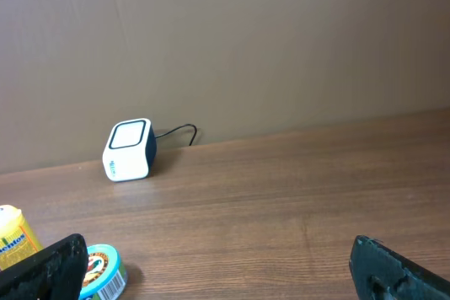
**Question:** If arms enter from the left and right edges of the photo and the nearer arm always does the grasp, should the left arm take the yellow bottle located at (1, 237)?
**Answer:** Yes

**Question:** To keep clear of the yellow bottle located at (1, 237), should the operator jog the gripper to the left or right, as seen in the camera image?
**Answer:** Right

